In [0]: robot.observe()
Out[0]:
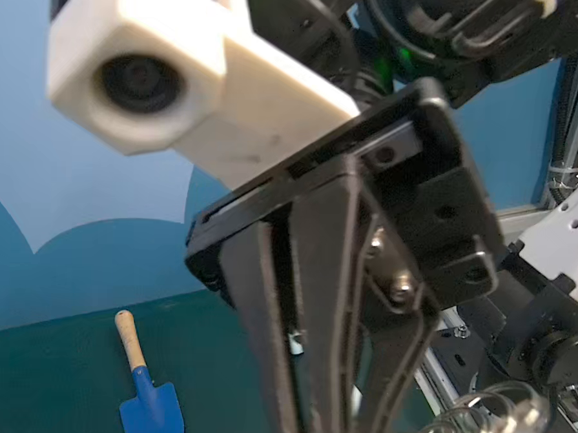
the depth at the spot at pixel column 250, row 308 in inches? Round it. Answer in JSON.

{"estimate_in": 5}

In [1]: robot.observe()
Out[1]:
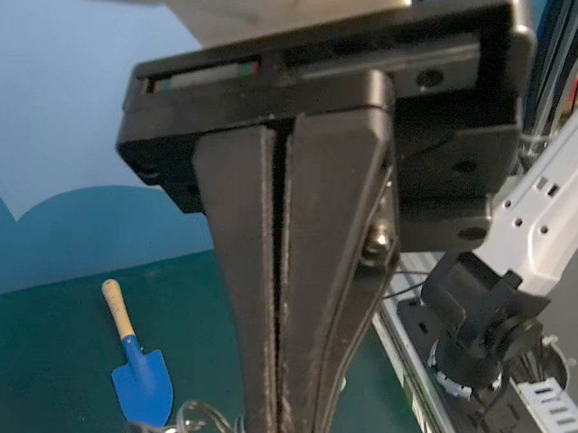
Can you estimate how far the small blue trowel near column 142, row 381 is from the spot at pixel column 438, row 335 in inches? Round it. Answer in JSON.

{"estimate_in": 13}

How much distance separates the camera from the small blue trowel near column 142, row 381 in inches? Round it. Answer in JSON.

{"estimate_in": 18}

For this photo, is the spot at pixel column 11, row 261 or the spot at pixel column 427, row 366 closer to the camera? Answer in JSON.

{"estimate": "spot at pixel column 427, row 366"}

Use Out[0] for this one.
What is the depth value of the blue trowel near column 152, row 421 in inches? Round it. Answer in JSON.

{"estimate_in": 16}

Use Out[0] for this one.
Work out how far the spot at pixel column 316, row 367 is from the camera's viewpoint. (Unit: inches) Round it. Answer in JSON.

{"estimate_in": 4}

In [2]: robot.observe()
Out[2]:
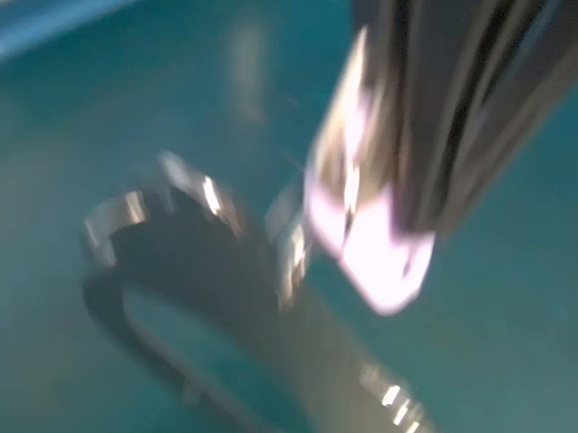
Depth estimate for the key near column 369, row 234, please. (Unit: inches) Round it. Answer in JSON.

{"estimate_in": 4}

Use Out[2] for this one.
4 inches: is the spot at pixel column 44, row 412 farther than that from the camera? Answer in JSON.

{"estimate": true}

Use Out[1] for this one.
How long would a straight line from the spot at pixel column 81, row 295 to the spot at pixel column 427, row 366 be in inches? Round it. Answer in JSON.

{"estimate_in": 18}

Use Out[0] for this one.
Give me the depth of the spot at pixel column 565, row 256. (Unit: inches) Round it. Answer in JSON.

{"estimate_in": 13}

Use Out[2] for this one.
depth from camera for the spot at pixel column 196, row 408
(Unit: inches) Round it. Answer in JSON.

{"estimate_in": 9}

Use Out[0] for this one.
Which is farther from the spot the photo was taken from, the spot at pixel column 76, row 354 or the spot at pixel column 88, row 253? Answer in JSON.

{"estimate": "spot at pixel column 88, row 253"}

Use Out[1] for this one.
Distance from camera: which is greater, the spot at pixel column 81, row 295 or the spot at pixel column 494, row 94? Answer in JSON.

{"estimate": "spot at pixel column 81, row 295"}

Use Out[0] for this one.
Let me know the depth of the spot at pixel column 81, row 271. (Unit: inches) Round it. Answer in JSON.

{"estimate_in": 23}

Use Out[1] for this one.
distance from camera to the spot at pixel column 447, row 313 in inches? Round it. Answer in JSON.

{"estimate_in": 15}

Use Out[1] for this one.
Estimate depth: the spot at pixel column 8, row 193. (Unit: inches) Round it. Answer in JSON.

{"estimate_in": 21}

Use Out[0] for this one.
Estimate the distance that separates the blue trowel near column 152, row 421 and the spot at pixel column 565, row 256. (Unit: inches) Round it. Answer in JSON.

{"estimate_in": 15}

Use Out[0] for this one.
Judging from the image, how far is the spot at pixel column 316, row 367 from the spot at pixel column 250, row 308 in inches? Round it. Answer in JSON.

{"estimate_in": 1}

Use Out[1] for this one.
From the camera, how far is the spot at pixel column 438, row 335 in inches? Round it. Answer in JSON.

{"estimate_in": 19}

